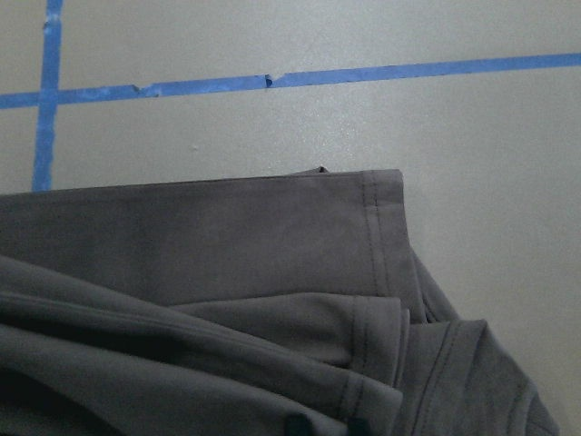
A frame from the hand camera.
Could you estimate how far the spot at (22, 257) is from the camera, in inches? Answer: 8.0 in
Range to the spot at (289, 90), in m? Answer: 0.255 m
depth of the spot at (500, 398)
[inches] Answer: 7.5 in
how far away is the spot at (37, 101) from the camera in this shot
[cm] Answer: 23.9 cm
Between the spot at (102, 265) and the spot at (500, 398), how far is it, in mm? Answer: 198 mm
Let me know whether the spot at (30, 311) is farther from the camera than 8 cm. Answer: yep
